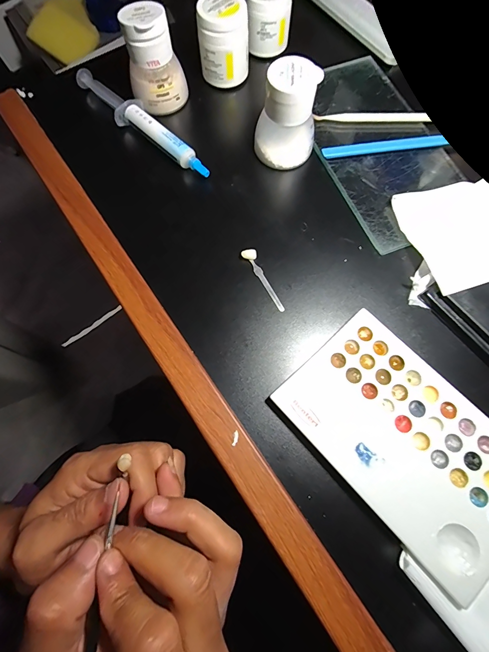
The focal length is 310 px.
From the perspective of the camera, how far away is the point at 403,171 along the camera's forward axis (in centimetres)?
26.8

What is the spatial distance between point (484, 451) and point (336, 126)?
0.281m

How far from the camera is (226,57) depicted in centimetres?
27.6

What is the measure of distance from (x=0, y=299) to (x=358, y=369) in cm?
132.1

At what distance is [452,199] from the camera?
0.832 feet

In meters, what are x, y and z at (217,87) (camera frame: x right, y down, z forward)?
(-0.026, -0.230, 0.303)

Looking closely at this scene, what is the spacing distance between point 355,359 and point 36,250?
136.5 cm

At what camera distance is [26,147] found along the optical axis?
0.911 ft

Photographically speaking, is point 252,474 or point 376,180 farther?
point 376,180

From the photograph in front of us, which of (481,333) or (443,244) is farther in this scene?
(443,244)

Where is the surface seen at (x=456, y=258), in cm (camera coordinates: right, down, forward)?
(15.7, -5.0, 23.3)

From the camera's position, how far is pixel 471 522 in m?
0.181

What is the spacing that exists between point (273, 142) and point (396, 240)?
0.131 m

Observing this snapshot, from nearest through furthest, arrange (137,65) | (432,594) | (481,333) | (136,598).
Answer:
(136,598), (432,594), (481,333), (137,65)

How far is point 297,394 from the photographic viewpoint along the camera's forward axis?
20.4 centimetres

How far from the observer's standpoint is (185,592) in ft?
0.463

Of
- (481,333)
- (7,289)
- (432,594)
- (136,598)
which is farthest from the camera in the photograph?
(7,289)

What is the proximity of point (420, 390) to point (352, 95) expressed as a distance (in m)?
0.276

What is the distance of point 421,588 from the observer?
0.169 meters

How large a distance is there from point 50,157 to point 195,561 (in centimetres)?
32.1

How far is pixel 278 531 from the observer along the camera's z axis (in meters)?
0.187

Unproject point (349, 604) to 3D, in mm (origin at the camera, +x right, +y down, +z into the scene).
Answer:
(58, 155, 174)

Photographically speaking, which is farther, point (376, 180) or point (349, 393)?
point (376, 180)
